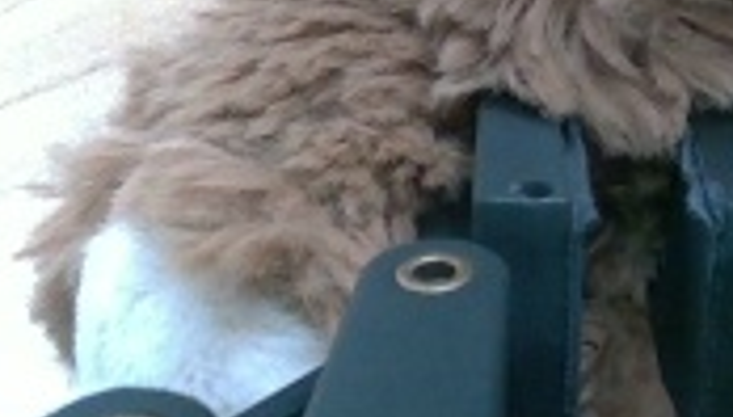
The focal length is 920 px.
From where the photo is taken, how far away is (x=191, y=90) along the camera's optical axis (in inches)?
4.07

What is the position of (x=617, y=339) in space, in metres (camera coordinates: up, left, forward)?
(-0.014, -0.027, 0.098)

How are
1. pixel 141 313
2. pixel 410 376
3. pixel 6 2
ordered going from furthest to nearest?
pixel 6 2, pixel 141 313, pixel 410 376

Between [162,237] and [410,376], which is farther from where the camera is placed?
[162,237]

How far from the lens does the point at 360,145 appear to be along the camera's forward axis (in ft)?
0.310

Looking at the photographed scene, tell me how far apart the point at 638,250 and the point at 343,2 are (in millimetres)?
42

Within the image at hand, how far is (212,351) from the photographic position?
0.285 ft

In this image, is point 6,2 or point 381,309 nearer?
point 381,309

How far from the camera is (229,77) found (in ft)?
0.334

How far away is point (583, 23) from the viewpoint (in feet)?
0.303

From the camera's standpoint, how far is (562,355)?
0.083m

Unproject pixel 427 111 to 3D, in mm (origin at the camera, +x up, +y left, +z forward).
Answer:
(10, -7, 96)

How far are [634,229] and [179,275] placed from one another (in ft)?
0.151

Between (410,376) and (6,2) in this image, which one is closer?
(410,376)

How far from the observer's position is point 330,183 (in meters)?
0.093

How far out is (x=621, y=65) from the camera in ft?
0.297

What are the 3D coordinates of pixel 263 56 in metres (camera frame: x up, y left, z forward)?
(0.016, 0.011, 0.102)

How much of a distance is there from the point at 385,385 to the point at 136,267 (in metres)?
0.038

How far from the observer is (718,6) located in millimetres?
91

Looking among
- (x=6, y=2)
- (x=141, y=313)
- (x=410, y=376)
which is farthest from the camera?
(x=6, y=2)

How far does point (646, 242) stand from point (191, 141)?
0.161 ft

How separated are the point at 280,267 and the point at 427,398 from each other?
31 mm

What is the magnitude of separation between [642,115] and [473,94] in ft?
0.058
